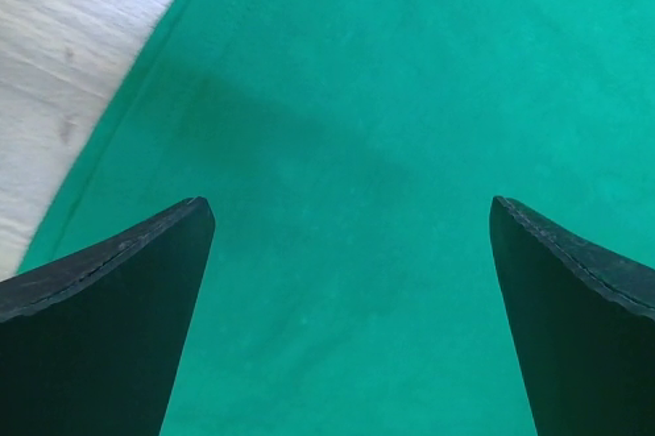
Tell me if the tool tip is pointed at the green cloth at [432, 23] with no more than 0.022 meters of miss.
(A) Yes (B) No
(B)
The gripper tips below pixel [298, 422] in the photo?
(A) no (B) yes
(A)
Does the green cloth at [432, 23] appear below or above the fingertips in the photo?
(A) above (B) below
(A)
